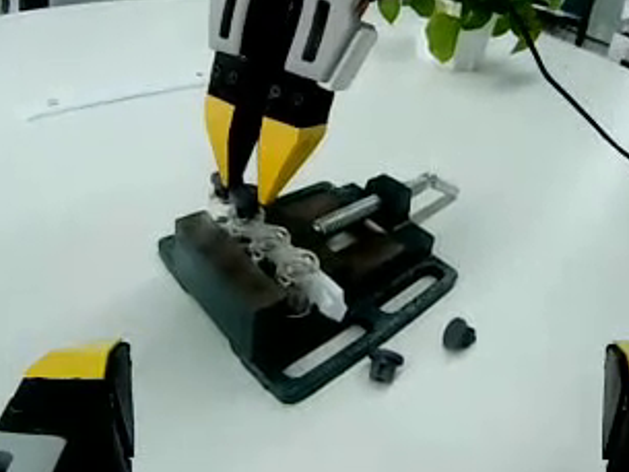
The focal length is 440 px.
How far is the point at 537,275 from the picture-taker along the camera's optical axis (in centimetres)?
30.3

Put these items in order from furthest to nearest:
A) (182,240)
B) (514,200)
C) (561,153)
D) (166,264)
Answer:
(561,153), (514,200), (166,264), (182,240)

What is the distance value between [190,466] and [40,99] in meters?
0.442

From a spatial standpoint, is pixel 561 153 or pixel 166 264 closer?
pixel 166 264

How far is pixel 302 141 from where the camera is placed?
0.188m

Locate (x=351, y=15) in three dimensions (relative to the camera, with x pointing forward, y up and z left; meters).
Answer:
(0.155, 0.086, -0.013)

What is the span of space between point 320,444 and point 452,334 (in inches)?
3.99

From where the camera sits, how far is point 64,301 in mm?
226

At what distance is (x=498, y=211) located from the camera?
1.209 feet

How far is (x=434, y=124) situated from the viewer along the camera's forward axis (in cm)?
50.8

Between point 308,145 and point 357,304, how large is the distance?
0.347 ft

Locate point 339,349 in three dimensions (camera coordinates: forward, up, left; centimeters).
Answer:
(23.3, -6.2, -1.2)

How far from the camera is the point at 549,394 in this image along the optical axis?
21.6 cm

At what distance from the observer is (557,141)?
53.4cm

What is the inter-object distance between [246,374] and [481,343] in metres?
0.138

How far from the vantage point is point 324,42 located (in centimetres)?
16.3

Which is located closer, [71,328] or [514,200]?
[71,328]

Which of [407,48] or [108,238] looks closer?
[108,238]

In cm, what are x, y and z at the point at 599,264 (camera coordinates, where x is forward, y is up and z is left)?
(32.0, -3.4, -24.3)

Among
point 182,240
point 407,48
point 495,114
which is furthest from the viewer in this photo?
point 407,48

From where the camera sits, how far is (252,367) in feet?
0.699

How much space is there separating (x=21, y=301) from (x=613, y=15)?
5.821 m

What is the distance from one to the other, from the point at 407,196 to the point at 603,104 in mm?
736
